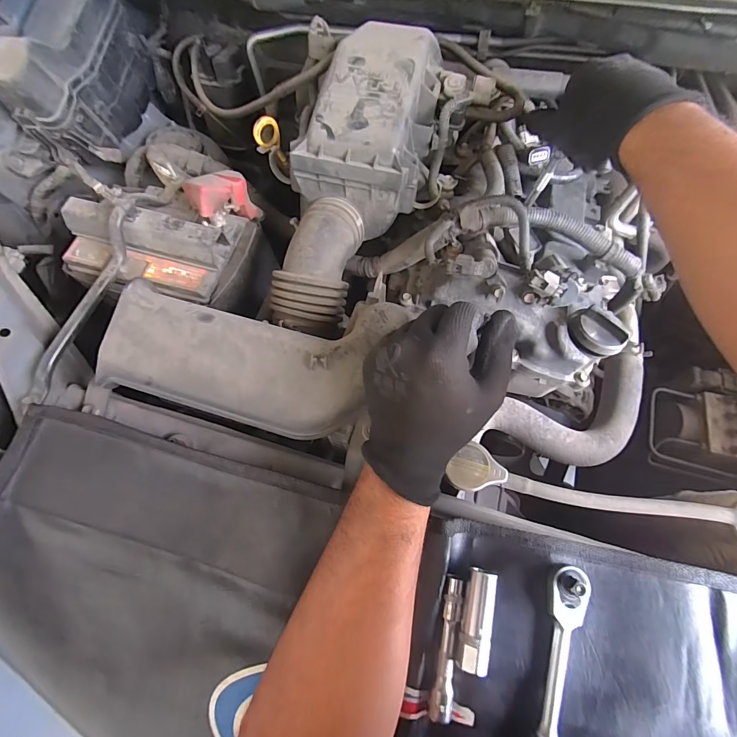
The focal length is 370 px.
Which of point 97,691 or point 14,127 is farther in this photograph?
point 14,127

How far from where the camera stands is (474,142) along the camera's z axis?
52.6cm

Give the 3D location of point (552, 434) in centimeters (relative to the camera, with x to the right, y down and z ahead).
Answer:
(20.6, 7.4, 41.7)

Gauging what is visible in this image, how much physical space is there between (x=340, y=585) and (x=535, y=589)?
15.9 centimetres

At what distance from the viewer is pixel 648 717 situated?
0.840ft

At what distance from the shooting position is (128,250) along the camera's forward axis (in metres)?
0.435

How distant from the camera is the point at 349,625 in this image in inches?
9.28

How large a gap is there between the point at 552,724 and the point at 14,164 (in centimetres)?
87.5

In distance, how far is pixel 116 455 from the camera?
0.336 m

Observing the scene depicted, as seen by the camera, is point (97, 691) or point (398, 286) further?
point (398, 286)

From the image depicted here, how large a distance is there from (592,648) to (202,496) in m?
0.331

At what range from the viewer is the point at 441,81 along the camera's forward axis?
1.331 feet

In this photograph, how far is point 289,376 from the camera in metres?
0.320

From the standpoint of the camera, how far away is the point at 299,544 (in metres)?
0.307

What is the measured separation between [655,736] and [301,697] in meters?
0.244

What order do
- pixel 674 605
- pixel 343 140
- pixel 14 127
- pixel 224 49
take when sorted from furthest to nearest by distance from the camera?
pixel 224 49
pixel 14 127
pixel 343 140
pixel 674 605

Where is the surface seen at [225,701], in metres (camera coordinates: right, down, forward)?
(-0.111, 0.258, 0.289)

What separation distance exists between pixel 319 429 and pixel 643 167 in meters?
0.322

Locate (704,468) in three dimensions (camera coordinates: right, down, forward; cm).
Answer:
(44.2, 13.2, 49.1)

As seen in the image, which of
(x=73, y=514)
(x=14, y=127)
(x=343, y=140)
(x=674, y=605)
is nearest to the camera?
(x=674, y=605)

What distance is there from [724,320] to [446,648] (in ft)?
0.979

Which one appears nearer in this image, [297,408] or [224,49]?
[297,408]

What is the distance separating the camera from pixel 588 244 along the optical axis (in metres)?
0.410
